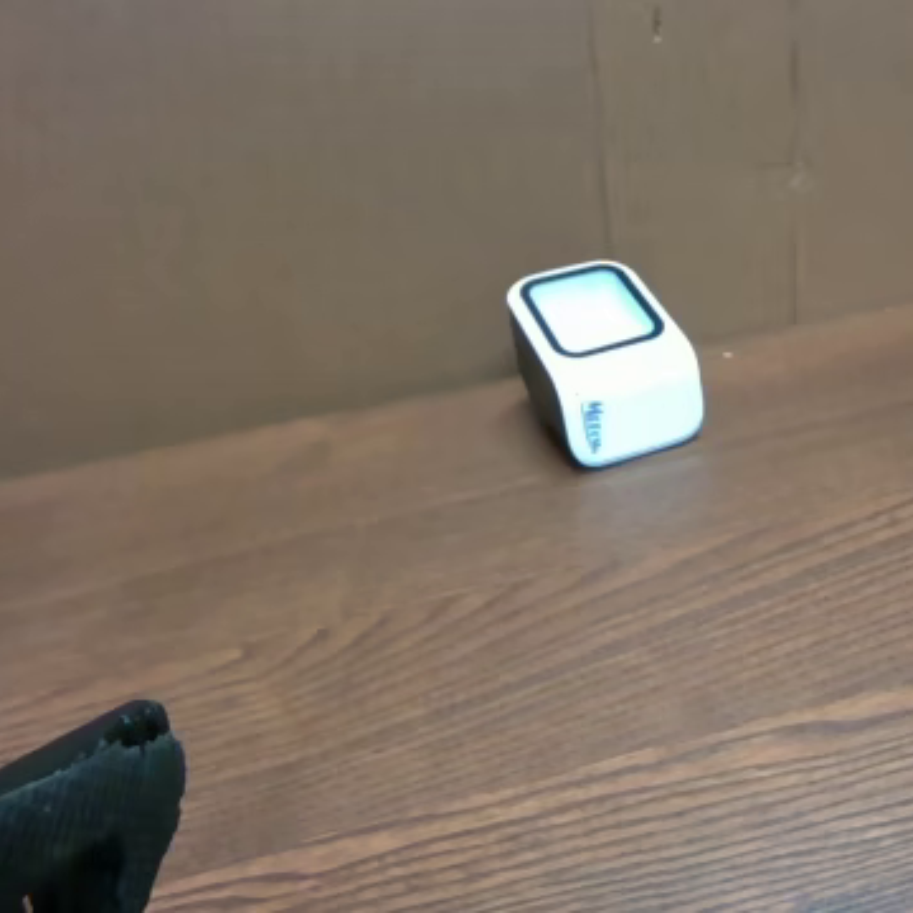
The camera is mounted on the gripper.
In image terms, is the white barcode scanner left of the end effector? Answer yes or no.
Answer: No.
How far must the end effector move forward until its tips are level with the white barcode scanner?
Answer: 389mm.
